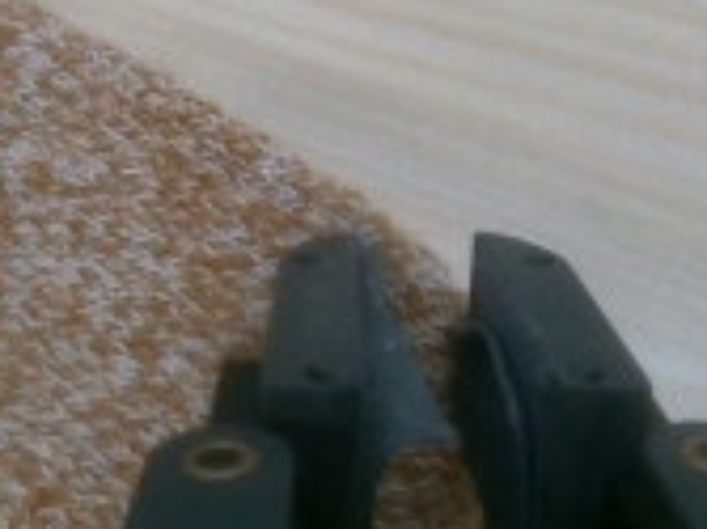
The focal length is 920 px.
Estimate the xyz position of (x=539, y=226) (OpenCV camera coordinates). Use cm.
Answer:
(3.4, -0.7, 17.0)

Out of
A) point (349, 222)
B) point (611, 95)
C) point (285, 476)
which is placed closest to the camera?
point (285, 476)

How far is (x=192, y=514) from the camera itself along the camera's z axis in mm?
62

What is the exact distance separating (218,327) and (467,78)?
91 mm

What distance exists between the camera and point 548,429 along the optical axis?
0.07 m

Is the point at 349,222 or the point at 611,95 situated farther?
the point at 611,95

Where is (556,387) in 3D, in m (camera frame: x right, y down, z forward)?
(0.016, 0.010, 0.074)

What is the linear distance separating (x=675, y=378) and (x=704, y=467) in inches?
3.54

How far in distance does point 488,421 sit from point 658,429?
0.065 ft

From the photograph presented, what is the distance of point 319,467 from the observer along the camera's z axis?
73 millimetres

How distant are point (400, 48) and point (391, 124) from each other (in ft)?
0.06

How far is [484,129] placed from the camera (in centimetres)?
18.0

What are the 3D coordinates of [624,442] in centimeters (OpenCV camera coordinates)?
(2.2, 1.4, 7.5)

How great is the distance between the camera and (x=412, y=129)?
7.23 inches

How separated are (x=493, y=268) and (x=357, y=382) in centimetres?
2.9

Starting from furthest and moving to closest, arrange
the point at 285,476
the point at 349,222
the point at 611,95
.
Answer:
the point at 611,95 > the point at 349,222 > the point at 285,476

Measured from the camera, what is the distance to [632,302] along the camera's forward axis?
0.527 ft

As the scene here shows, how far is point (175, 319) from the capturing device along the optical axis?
0.412 feet

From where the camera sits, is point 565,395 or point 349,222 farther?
point 349,222

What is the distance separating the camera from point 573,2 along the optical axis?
0.19m

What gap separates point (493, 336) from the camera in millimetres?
92
